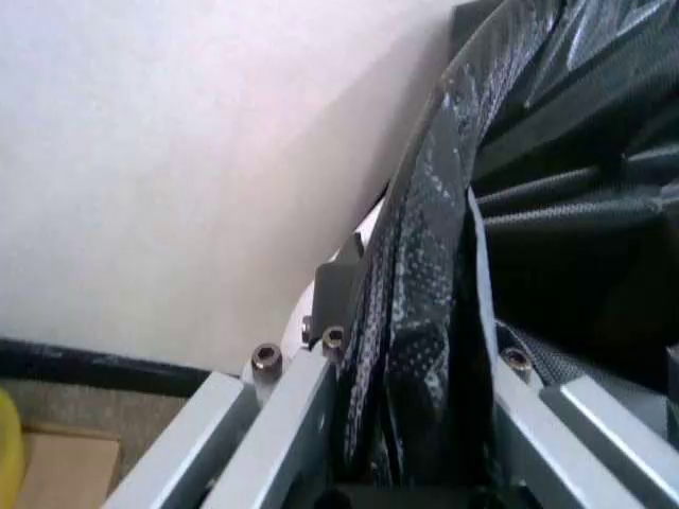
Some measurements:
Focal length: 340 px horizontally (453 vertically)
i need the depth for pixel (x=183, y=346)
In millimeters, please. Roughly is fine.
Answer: Maybe 451 mm.
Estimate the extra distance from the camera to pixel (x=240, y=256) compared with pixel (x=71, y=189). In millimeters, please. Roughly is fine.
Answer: The gap is 77 mm.
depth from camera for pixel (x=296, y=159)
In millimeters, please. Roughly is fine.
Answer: 344 mm from the camera.
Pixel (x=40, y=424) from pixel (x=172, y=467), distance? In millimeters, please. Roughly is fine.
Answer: 423 mm or so.
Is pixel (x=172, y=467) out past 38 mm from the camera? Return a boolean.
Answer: True
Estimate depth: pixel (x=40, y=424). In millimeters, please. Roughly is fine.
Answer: 361 mm from the camera.
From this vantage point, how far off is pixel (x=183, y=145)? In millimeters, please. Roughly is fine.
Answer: It's 318 mm away.
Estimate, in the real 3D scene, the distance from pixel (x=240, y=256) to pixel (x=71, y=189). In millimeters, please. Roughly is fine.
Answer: Somewhere around 162 mm.
